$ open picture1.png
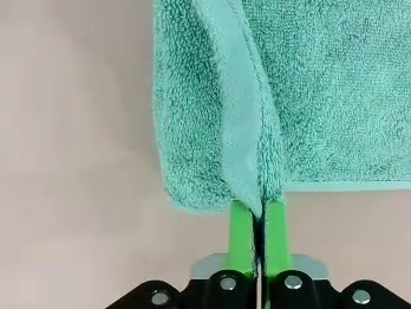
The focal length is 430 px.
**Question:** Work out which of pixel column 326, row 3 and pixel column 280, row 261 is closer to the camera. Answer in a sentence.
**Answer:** Between pixel column 280, row 261 and pixel column 326, row 3, the nearer to the camera turns out to be pixel column 280, row 261.

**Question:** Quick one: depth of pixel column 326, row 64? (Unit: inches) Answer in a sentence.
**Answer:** The range from the camera to pixel column 326, row 64 is 7.8 inches.

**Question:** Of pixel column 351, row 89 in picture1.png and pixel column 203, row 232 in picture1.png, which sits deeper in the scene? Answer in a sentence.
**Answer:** For pixel column 351, row 89 in picture1.png versus pixel column 203, row 232 in picture1.png, the deeper object is pixel column 203, row 232 in picture1.png.

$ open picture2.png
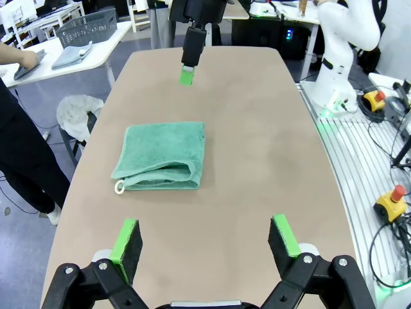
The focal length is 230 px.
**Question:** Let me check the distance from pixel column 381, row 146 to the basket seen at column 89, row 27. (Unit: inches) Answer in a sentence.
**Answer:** The direct distance between pixel column 381, row 146 and the basket seen at column 89, row 27 works out to 55.5 inches.

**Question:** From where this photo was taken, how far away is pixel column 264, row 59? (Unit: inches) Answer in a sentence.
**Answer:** The distance from the camera to pixel column 264, row 59 comes out to 31.2 inches.

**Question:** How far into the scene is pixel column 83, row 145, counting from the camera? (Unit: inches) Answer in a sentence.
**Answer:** The distance from the camera to pixel column 83, row 145 comes out to 53.8 inches.

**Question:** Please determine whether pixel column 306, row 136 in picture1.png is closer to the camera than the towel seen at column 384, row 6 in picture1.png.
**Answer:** no

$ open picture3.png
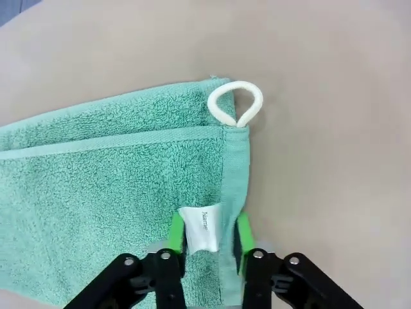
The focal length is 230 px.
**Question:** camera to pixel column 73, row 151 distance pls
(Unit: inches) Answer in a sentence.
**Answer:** The distance between the lens and pixel column 73, row 151 is 5.8 inches.

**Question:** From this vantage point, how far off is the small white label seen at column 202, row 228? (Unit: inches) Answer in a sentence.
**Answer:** Measured from the camera, the small white label seen at column 202, row 228 is 5.2 inches away.

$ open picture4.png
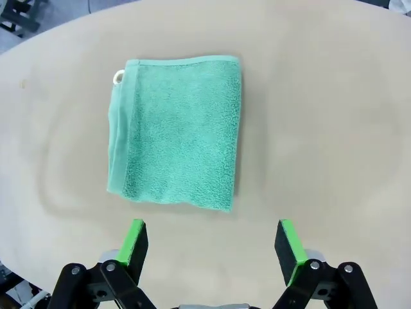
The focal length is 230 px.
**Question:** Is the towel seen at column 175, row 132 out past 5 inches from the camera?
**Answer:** yes

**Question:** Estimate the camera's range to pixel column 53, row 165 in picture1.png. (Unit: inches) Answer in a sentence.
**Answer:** Pixel column 53, row 165 in picture1.png lies at roughly 9.0 inches from the camera.

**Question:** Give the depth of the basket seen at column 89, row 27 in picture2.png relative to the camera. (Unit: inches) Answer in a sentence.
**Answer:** The camera sees the basket seen at column 89, row 27 in picture2.png at a depth of 37.0 inches.

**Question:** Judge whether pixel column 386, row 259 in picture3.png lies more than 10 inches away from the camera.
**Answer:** no

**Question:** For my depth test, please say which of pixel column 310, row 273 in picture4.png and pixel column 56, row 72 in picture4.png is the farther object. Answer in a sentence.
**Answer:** Ranking pixel column 310, row 273 in picture4.png and pixel column 56, row 72 in picture4.png by depth, the farther comes out as pixel column 56, row 72 in picture4.png.

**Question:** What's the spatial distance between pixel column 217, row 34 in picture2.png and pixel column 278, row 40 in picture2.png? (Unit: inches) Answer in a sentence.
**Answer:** Measured in 3D, the distance from pixel column 217, row 34 in picture2.png to pixel column 278, row 40 in picture2.png is 32.6 inches.

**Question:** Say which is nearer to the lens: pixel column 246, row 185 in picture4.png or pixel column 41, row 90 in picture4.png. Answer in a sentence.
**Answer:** Comparing pixel column 246, row 185 in picture4.png with pixel column 41, row 90 in picture4.png, the nearer to the camera is pixel column 246, row 185 in picture4.png.

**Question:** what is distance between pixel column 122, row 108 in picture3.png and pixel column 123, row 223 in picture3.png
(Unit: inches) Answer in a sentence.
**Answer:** Pixel column 122, row 108 in picture3.png and pixel column 123, row 223 in picture3.png are 3.0 inches apart.

